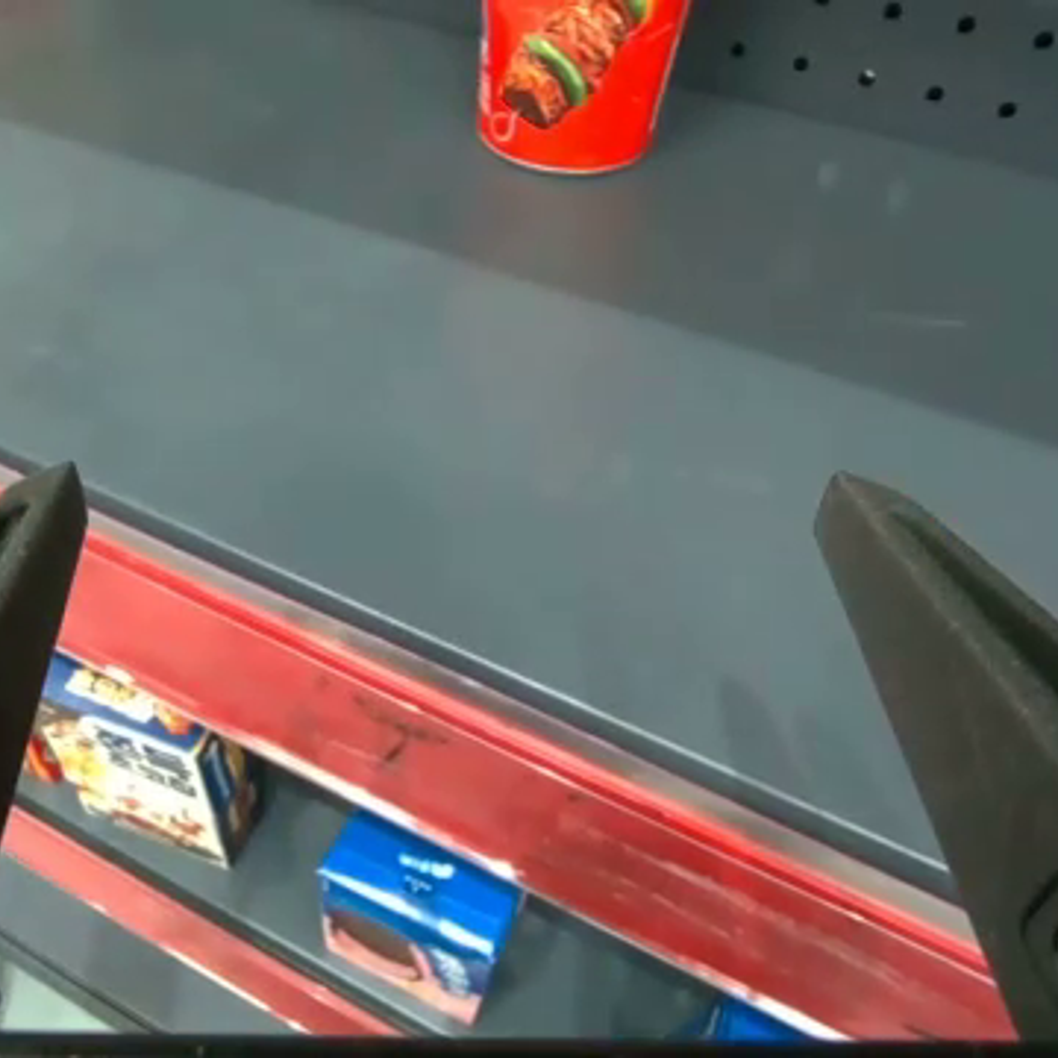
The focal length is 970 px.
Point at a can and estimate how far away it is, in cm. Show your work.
Pixel: (574, 54)
Endpoints: (480, 86), (665, 86)
Apparent span = 665 - 480 = 185 px
Real span: about 6.3 cm
Distance = focal length * real span / apparent span = 970 * 6.3 / 185 = 33.0 cm
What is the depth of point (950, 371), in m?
0.288
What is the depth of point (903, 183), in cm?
34.4
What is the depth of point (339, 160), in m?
0.348
